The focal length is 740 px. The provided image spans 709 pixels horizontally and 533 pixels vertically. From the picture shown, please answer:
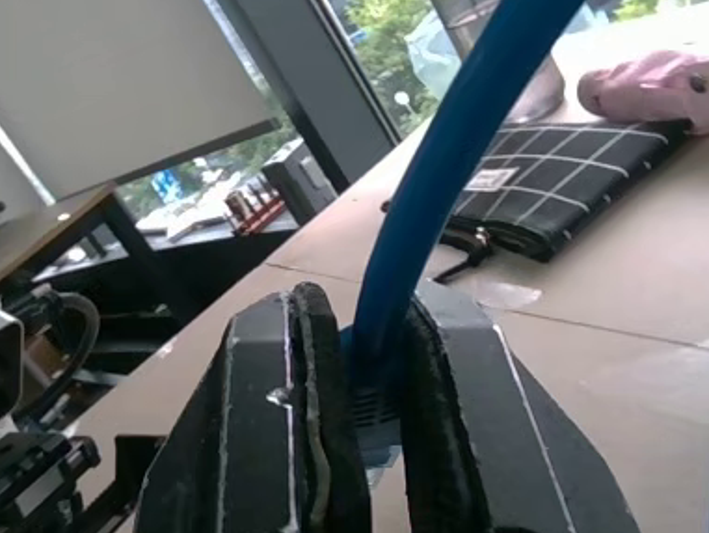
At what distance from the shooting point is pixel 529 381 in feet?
0.25

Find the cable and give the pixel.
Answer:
(521, 25)

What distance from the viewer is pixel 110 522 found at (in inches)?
10.95

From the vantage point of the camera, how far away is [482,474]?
6.4 centimetres

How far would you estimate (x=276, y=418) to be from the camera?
6.7 centimetres

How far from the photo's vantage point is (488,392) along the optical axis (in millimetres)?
72

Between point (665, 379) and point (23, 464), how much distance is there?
281 millimetres

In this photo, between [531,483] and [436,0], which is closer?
[531,483]

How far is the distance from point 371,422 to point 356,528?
2.5cm

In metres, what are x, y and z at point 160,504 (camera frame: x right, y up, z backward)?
(-0.017, -0.020, -0.062)

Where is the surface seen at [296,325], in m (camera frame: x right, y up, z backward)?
(-0.007, -0.007, -0.083)

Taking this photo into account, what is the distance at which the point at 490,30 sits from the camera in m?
0.07

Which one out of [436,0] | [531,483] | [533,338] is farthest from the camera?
[436,0]

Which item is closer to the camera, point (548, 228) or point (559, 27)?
point (559, 27)

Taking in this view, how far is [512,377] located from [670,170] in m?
0.48

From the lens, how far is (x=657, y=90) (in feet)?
1.72

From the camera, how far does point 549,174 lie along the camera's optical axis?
1.798ft

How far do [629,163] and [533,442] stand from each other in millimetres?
476
